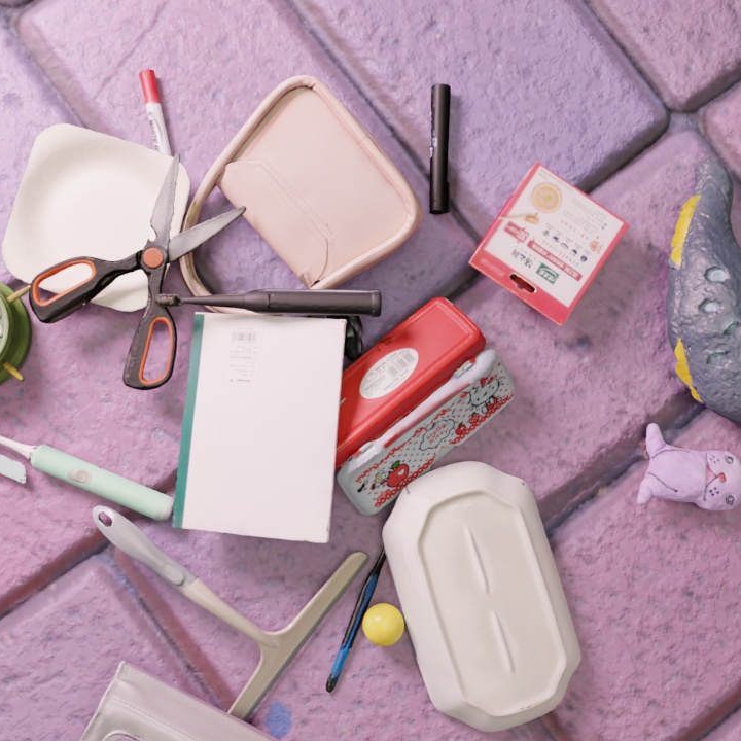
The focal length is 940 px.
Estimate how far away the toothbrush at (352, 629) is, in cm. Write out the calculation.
Opposite edges: (383, 549), (329, 692)
Physical span across the line of sight ≈ 15.0 cm
Span in pixels = √((383 - 329)² + (692 - 549)²) = 153 px
Depth = focal length × physical span / span in pixels = 940 × 15.0 / 153 = 92.2 cm
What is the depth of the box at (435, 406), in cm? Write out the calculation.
Opposite edges: (337, 482), (496, 351)
Physical span across the line of sight ≈ 20.3 cm
Span in pixels = √((496 - 337)² + (482 - 351)²) = 206 px
Depth = focal length × physical span / span in pixels = 940 × 20.3 / 206 = 92.6 cm
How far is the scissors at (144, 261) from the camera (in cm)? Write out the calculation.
Opposite edges: (177, 156), (51, 322)
Physical span across the line of sight ≈ 19.9 cm
Span in pixels = √((177 - 51)² + (322 - 156)²) = 208 px
Depth = focal length × physical span / span in pixels = 940 × 19.9 / 208 = 89.9 cm
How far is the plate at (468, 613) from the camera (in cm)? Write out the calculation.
Opposite edges: (442, 467), (520, 725)
Physical span across the line of sight ≈ 26.1 cm
Span in pixels = √((520 - 442)² + (725 - 467)²) = 270 px
Depth = focal length × physical span / span in pixels = 940 × 26.1 / 270 = 90.9 cm
